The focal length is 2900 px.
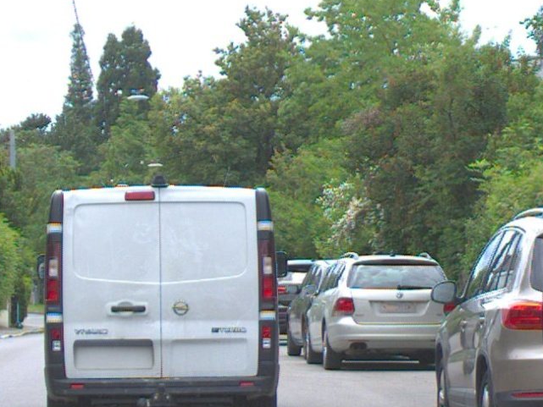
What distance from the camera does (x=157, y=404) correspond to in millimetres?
21899

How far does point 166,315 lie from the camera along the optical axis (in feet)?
71.8

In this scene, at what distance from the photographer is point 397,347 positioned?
3626 centimetres

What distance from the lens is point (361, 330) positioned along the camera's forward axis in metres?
36.2

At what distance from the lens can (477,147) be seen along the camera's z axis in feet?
184

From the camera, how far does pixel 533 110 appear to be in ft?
180

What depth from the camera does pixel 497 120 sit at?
5702 centimetres

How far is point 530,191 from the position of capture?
47416 millimetres

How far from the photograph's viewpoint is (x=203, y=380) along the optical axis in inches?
864
